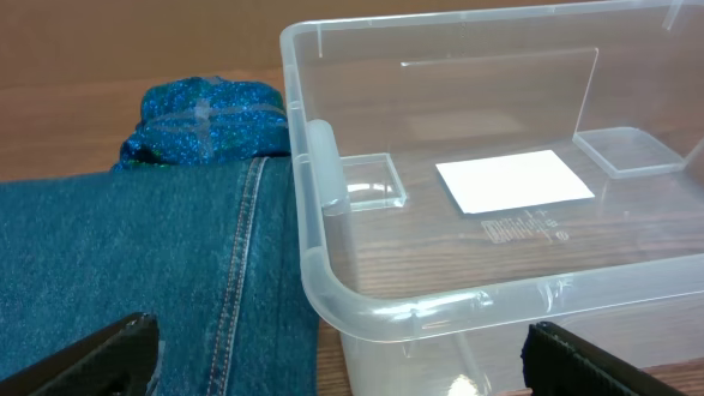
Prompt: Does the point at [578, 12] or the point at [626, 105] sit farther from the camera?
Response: I'd go with the point at [626, 105].

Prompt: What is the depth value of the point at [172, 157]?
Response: It's roughly 33.9 centimetres from the lens.

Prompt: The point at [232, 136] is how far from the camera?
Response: Roughly 34.7 centimetres from the viewpoint.

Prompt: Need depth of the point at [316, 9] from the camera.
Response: Roughly 54.6 centimetres.

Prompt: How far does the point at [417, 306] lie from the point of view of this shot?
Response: Maybe 13.9 centimetres.

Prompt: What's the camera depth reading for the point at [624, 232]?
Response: Its depth is about 31.9 centimetres.

